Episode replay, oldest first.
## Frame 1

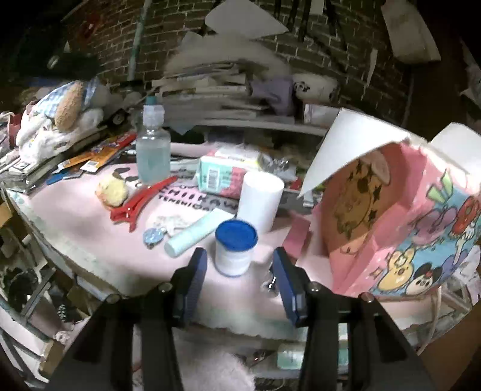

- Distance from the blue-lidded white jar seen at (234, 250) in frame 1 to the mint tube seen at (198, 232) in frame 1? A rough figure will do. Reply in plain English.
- Straight line: 2 in.
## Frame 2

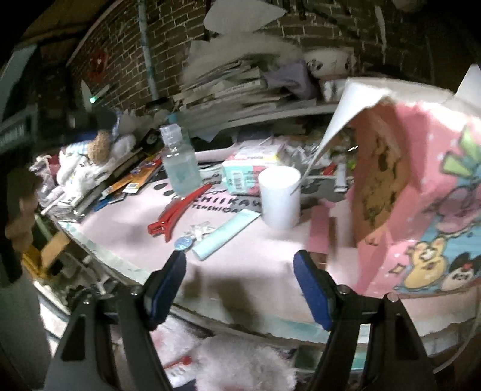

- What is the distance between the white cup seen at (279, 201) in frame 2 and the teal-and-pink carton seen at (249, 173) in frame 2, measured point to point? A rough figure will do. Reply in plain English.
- It's about 3 in.
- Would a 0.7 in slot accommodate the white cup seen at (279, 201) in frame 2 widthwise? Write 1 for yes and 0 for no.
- 0
